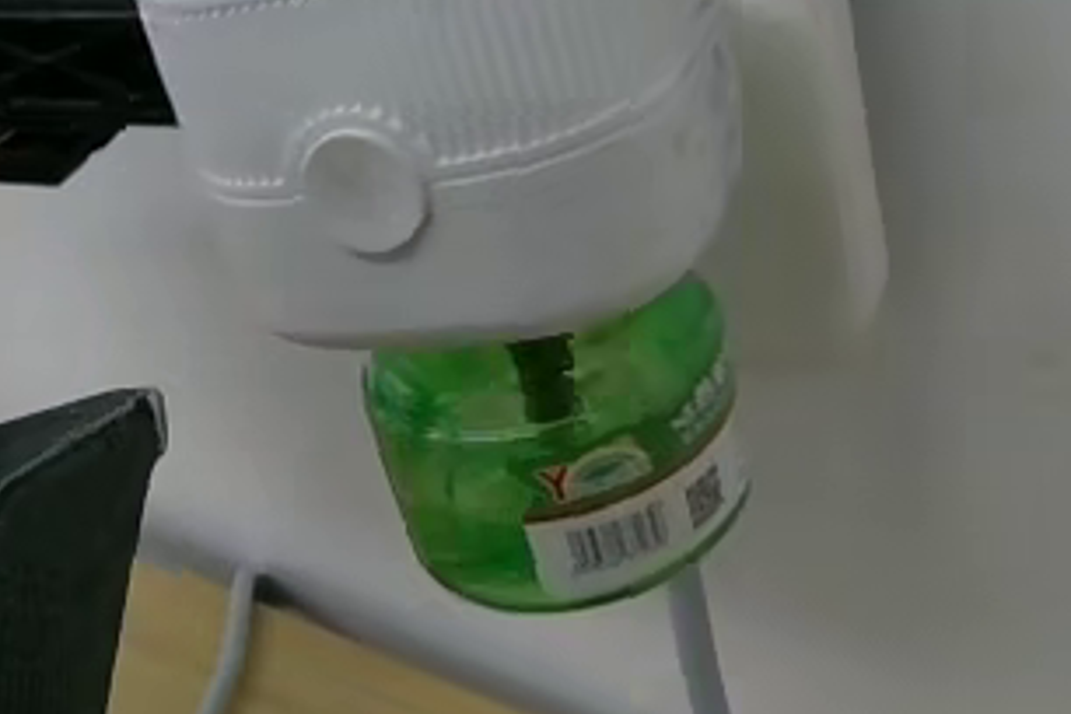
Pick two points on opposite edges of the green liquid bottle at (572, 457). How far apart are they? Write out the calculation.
Real size: about 4.3 cm
Edge pixels: (397, 499), (731, 421)
Size in the image = sqrt((731 - 397)^2 + (499 - 421)^2) = 343 px
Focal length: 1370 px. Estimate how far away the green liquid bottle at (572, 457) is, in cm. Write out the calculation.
Depth = focal length * real size / size in the image = 1370 * 4.3 / 343 = 17.2 cm
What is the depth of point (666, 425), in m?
0.166
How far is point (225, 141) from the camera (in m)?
0.142
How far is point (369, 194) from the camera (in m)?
0.138
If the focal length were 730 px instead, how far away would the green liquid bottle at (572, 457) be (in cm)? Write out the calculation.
Depth = focal length * real size / size in the image = 730 * 4.3 / 343 = 9.2 cm
